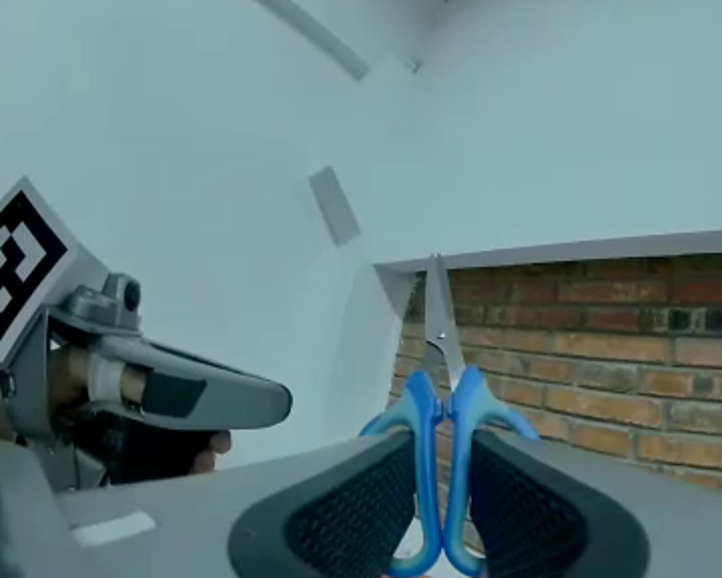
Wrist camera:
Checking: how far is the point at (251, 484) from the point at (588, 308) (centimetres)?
Approx. 65.1 cm
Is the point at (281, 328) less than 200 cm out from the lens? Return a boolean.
True
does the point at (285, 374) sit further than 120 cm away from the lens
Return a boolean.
False
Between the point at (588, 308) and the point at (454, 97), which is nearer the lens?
The point at (588, 308)
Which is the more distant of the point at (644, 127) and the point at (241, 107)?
The point at (241, 107)
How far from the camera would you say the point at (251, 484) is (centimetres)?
Approx. 7.0 cm
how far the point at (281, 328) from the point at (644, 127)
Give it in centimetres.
Approx. 99.5 cm
